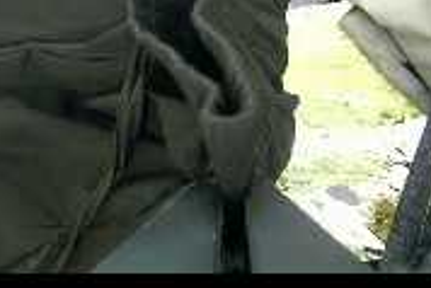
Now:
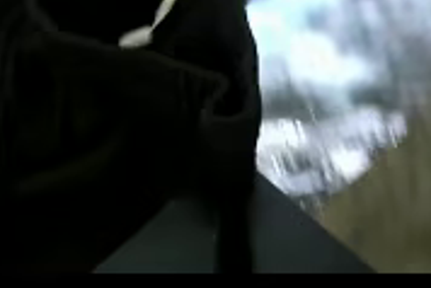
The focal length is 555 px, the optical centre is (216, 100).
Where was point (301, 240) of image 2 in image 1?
on the gripper
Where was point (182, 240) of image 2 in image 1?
on the gripper
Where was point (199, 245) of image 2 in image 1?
on the gripper
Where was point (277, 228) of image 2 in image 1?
on the gripper
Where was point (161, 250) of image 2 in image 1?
on the gripper
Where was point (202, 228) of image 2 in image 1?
on the gripper
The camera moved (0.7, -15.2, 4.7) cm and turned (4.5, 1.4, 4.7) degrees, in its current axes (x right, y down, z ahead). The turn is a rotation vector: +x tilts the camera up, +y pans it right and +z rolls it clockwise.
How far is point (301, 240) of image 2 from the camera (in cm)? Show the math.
Match in image 1: it moves with the camera, so can't triangulate
Depth: about 11.9 cm
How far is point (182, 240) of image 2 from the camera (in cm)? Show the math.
Match in image 1: it moves with the camera, so can't triangulate
Depth: about 11.4 cm
